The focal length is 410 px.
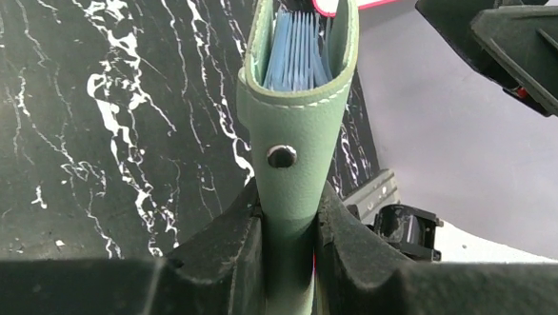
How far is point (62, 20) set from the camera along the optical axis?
318 millimetres

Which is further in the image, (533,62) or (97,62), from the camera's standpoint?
(97,62)

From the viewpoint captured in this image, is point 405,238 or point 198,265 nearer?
point 198,265

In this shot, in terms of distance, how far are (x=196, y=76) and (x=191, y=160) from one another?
8.8 cm

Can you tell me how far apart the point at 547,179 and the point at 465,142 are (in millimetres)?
141

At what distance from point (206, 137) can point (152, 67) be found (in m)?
0.088

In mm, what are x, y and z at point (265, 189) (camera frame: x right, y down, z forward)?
(-3, 8, 103)

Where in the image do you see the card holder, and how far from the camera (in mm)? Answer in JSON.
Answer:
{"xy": [296, 125], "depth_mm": 88}

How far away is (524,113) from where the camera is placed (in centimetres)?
65.6

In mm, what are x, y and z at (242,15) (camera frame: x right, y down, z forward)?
(-45, -175, 500)

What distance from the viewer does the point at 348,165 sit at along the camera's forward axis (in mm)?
684

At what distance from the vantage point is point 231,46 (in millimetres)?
477

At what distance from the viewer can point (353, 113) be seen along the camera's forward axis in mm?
724

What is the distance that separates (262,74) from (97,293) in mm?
74

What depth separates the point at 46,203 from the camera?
294 mm

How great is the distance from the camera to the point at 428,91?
733 mm

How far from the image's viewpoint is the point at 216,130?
0.440 meters

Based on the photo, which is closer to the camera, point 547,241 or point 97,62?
point 97,62
